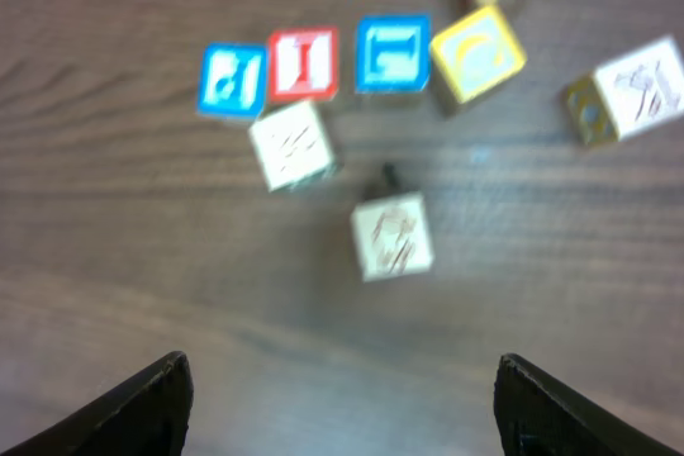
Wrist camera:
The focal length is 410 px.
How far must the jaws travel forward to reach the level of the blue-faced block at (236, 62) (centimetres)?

about 12.2 cm

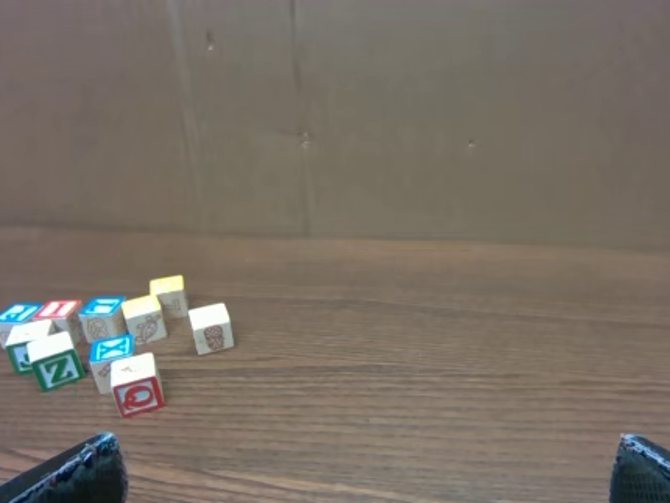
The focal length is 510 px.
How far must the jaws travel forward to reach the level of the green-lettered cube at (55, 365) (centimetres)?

about 25.1 cm

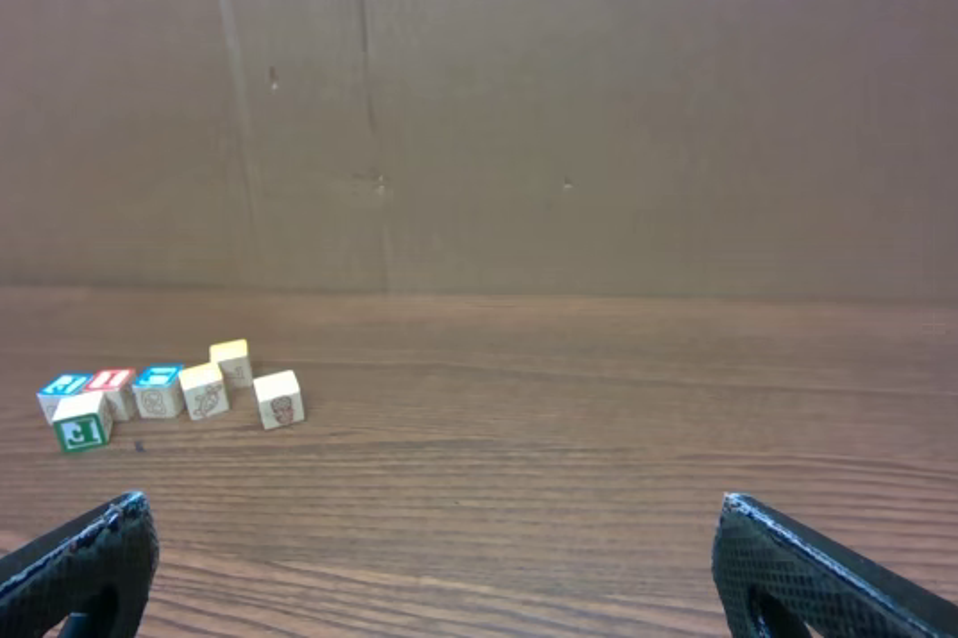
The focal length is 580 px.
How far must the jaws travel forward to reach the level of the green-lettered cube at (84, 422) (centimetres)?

about 27.2 cm

